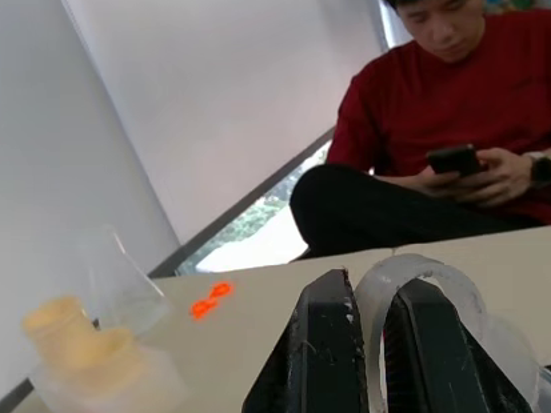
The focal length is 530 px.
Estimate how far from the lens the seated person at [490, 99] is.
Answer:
99.8 centimeters
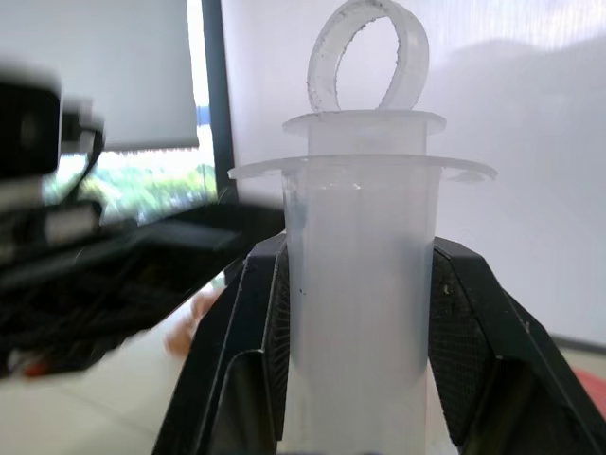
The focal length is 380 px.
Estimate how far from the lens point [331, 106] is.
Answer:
8.5 centimeters
